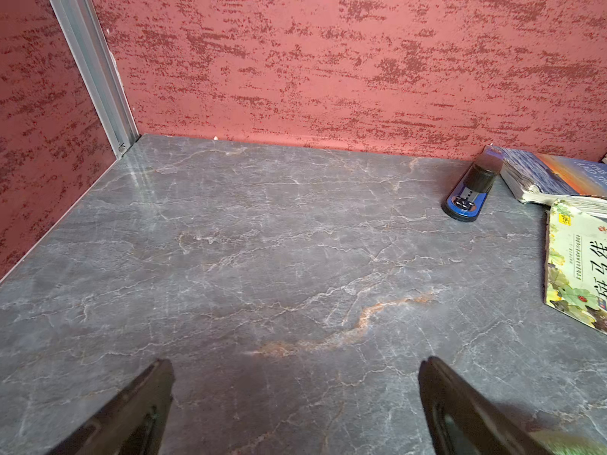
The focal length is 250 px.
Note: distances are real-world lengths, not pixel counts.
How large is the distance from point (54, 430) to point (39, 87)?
33.9cm

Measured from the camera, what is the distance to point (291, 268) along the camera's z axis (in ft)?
0.799

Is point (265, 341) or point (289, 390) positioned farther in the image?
point (265, 341)

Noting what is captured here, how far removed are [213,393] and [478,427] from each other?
0.157 m

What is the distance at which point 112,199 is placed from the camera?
28.7cm

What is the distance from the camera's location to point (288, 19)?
1.087ft

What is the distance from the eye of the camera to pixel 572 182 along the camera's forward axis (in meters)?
0.369

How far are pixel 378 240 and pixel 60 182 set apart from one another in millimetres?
404

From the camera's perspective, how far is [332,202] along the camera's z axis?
0.318 meters

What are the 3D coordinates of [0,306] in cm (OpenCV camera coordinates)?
(-23.8, 5.8, 19.3)

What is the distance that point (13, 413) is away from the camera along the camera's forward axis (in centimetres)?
15.0

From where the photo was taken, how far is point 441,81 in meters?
0.381

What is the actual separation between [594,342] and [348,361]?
0.696 ft

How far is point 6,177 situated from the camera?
25.7 centimetres

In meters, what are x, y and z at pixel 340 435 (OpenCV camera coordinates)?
(0.023, 0.122, 0.160)

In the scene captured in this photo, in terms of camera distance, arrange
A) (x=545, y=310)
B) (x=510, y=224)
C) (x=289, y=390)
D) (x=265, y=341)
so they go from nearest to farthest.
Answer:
1. (x=289, y=390)
2. (x=265, y=341)
3. (x=545, y=310)
4. (x=510, y=224)

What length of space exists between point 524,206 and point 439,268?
18.8cm

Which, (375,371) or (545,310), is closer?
(375,371)

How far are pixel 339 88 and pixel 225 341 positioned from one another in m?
0.359

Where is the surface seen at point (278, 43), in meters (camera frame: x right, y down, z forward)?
(-0.035, -0.237, 0.348)

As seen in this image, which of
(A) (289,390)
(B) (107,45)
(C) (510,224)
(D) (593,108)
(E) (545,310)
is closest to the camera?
(A) (289,390)

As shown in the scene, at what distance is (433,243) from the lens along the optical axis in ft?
0.933
